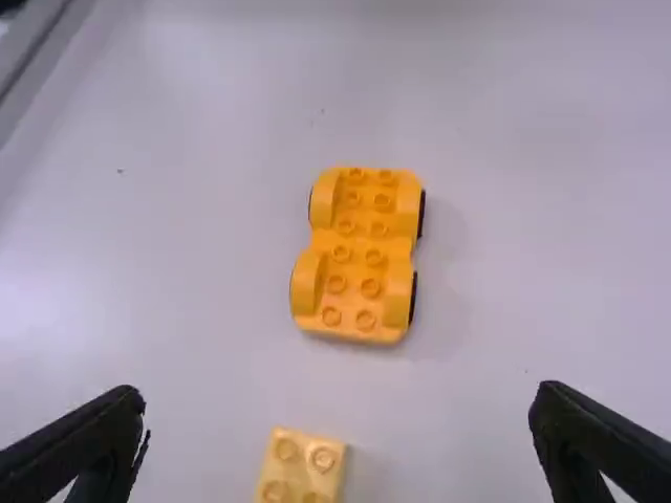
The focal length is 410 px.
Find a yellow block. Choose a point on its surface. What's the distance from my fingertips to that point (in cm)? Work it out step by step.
Where the fingertips would meet: pixel (339, 407), depth ≈ 9.5 cm
Yellow block: pixel (304, 465), depth ≈ 16.9 cm
Ahead = object depth − fingertip depth = 16.9 − 9.5 = 7.4 cm
Right of the fingertips ≈ -1.4 cm
Down from the fingertips ≈ 5.2 cm
Straight-line distance = √(ahead² + right² + down²) = √(7.4² + (-1.4)² + 5.2²) = 9.2 cm
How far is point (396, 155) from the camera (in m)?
0.260
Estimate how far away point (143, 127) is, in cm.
29.5
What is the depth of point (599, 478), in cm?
8.0
